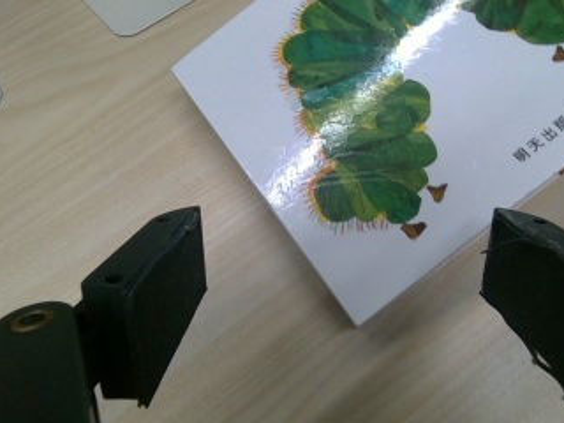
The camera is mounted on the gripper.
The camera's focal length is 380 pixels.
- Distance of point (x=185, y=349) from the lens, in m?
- 0.134 metres
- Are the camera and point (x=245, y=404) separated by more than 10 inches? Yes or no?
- No
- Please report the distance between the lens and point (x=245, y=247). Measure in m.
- 0.146 metres
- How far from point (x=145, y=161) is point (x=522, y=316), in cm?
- 14.9 centimetres
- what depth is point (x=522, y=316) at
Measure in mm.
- 71 millimetres
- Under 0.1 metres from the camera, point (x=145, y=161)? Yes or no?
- No
